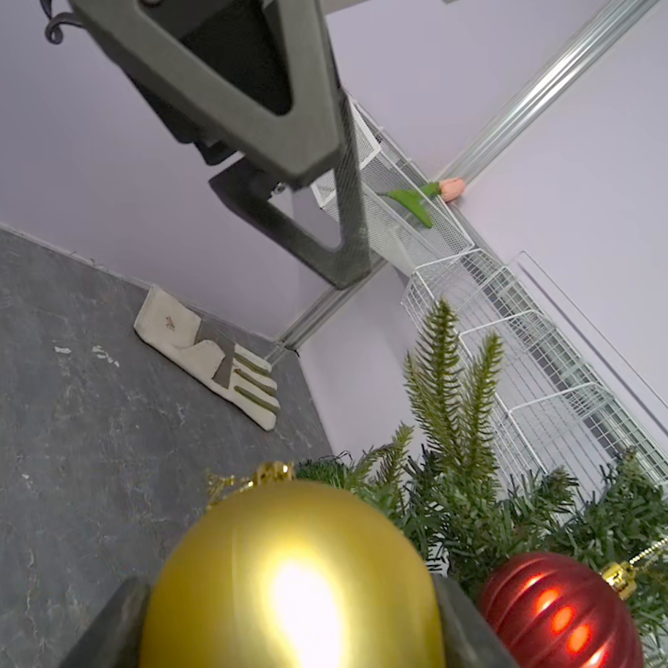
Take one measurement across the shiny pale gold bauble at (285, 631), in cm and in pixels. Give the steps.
True size ≈ 4.7 cm
Endpoints: (143, 631), (441, 631)
Size in pixels = 441 - 143 = 298 px
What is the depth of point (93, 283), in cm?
68.5
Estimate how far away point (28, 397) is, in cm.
50.3
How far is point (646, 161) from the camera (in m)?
0.654
